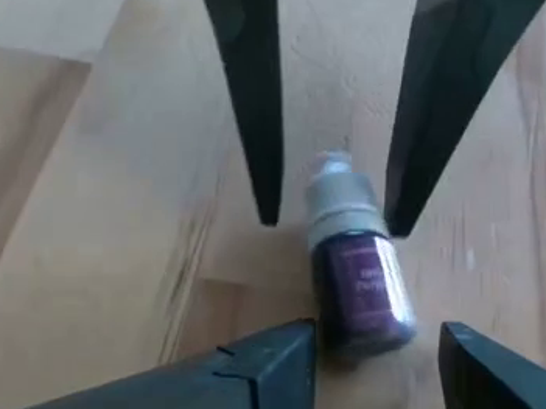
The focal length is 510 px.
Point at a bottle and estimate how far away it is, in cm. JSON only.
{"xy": [363, 299], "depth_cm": 10.1}
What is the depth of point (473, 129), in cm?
14.6
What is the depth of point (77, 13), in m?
0.15
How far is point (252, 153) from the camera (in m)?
0.10
